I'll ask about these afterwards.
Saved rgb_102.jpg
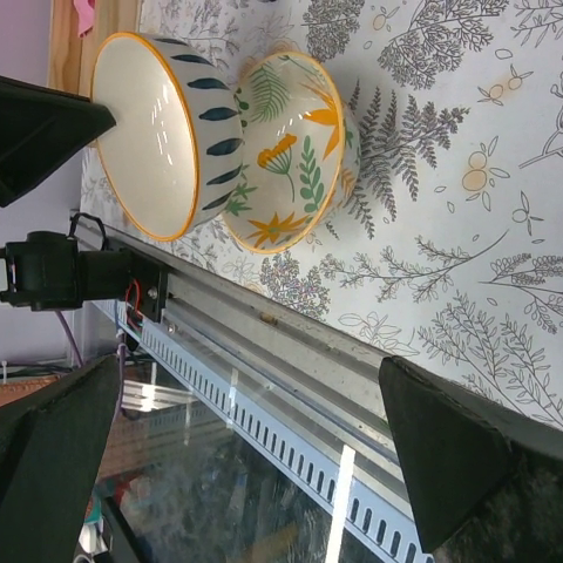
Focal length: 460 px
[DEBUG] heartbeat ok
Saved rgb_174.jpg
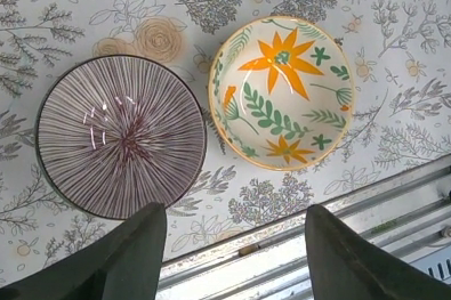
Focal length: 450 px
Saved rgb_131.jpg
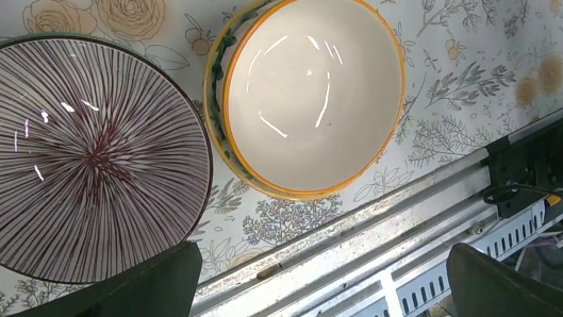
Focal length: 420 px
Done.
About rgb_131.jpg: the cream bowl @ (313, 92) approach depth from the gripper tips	14.0 cm
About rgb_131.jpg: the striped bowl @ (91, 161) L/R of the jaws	Left
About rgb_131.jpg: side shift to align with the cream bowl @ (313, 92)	Left: 0.8 cm
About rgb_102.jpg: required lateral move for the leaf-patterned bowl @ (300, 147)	Right
